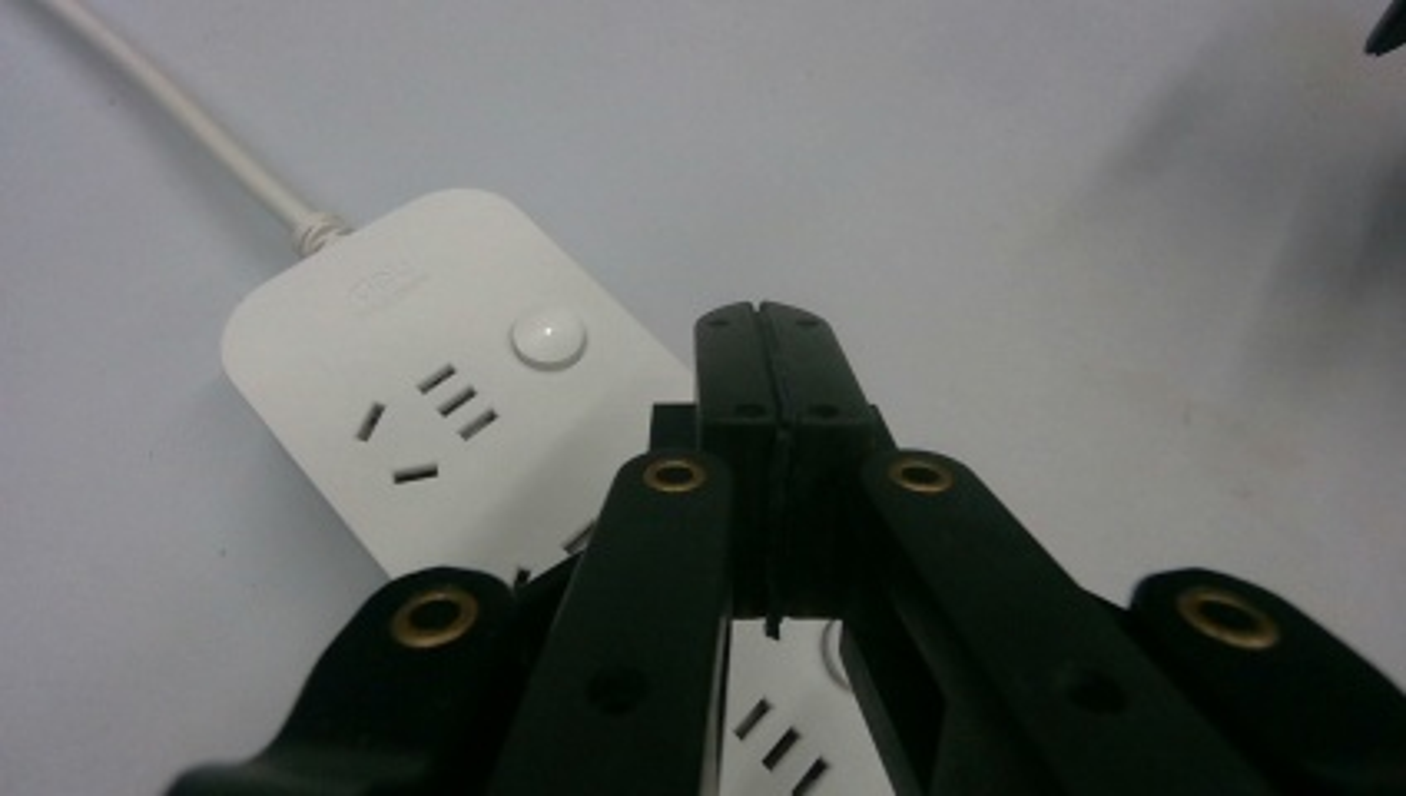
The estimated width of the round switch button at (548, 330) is 0.6 inches.
